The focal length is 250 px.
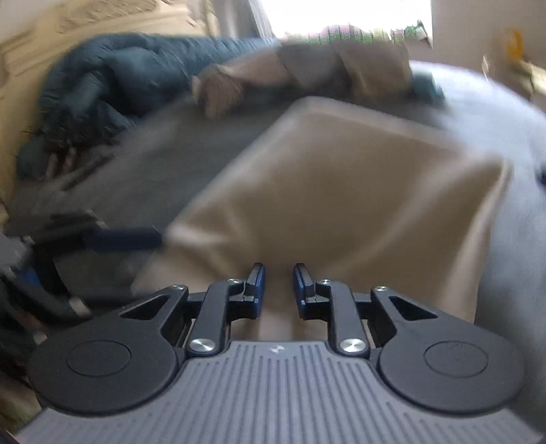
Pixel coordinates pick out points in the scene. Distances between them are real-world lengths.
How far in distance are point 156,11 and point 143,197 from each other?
1.641m

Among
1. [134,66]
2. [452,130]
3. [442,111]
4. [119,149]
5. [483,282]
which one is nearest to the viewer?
[483,282]

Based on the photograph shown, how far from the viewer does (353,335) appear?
0.200 feet

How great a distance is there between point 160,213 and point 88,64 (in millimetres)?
969

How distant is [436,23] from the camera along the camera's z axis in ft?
4.397

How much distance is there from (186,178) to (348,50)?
19.17 inches

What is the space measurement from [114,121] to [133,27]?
91.3 cm

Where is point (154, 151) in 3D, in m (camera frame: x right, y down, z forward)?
(-0.277, -0.140, 0.510)

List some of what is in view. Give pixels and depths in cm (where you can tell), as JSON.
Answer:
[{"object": "dark blue quilt", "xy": [112, 79], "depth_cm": 73.1}, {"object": "beige garment", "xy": [358, 191]}]

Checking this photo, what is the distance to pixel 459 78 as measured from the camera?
825 millimetres

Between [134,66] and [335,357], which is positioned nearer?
[335,357]

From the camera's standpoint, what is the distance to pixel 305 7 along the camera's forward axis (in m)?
1.897

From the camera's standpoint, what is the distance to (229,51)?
42.84 inches

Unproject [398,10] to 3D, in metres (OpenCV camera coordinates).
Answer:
(1.221, -2.060, 1.747)

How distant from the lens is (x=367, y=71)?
52.5 cm

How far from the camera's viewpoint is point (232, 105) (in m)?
0.614

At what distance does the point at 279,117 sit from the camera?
0.531m

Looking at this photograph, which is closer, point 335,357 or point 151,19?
point 335,357
